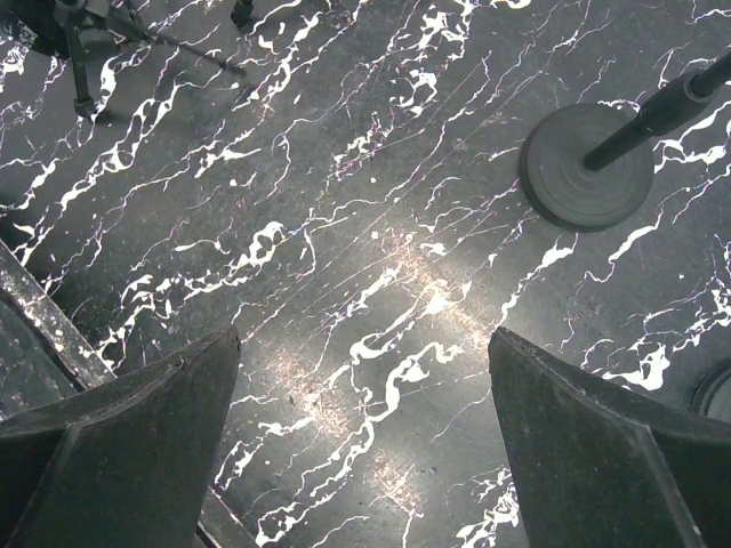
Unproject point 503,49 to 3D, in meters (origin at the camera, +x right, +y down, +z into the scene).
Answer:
(0.123, -0.205, 0.397)

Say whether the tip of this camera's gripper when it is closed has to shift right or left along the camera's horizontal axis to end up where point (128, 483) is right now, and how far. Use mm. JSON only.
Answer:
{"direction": "left", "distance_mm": 42}

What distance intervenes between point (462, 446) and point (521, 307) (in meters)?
0.13

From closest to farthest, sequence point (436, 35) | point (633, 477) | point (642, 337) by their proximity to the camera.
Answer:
point (633, 477)
point (642, 337)
point (436, 35)

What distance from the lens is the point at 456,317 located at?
0.39 m

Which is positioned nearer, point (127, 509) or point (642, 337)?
point (127, 509)

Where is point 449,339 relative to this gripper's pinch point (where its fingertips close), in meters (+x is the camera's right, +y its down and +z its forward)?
(0.073, 0.033, 0.236)

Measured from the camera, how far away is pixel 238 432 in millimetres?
391

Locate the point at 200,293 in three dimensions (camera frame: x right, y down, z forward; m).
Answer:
(-0.148, 0.014, 0.400)

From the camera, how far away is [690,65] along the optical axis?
38.7cm

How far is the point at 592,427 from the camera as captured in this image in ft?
0.26

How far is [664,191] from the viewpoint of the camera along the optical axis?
1.256ft

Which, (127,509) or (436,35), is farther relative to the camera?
(436,35)

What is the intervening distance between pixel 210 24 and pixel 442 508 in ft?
1.58

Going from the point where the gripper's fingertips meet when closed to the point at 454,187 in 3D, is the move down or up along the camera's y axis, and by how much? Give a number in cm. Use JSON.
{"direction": "up", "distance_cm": 9.9}

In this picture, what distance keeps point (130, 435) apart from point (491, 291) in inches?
13.39

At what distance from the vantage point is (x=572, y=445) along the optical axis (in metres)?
0.09

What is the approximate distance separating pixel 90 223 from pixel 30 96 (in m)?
0.14

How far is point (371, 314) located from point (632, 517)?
1.061 feet

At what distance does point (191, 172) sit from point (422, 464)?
0.33m

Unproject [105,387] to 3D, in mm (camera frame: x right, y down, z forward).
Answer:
(-55, 23, 93)

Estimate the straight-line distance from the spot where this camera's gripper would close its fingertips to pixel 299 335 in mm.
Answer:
252

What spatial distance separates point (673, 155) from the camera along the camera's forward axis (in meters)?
0.38

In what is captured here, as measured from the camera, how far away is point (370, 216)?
0.40 m

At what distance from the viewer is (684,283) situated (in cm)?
37.7

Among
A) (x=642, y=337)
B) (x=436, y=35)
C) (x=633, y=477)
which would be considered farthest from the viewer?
(x=436, y=35)
